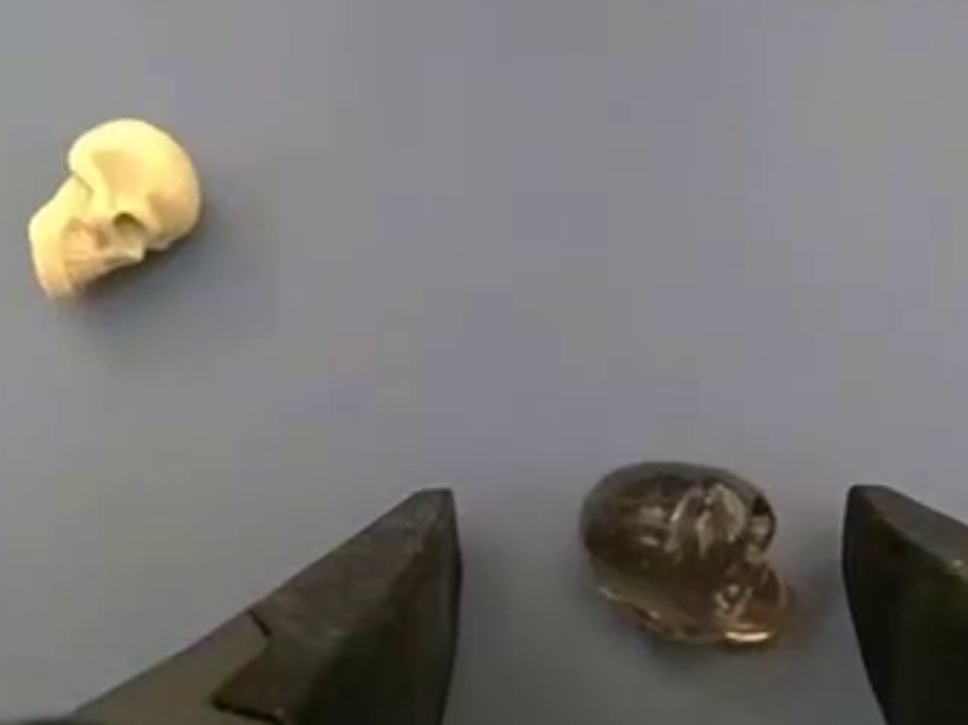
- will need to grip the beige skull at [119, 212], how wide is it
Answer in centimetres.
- 2.2 centimeters.
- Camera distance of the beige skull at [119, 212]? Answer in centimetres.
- 11.5 centimeters.
